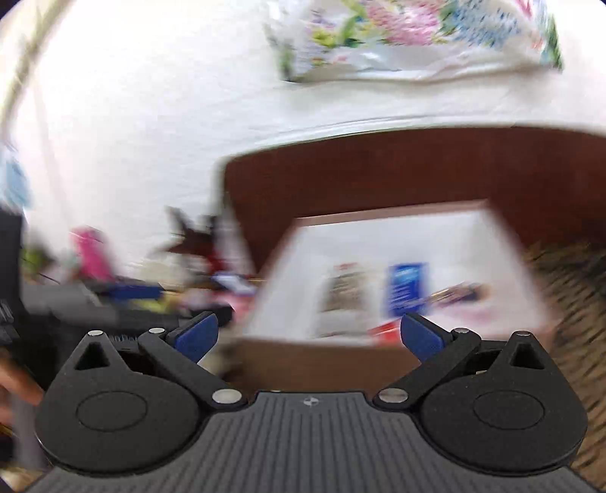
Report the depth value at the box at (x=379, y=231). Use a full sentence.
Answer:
From the viewpoint of this photo, the box at (x=379, y=231) is 44.6 centimetres away.
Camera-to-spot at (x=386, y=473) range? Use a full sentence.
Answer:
From where the picture was taken, the spot at (x=386, y=473) is about 3.5 centimetres away.
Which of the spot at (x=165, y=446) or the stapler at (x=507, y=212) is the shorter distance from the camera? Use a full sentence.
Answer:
The camera can't see the stapler from here.
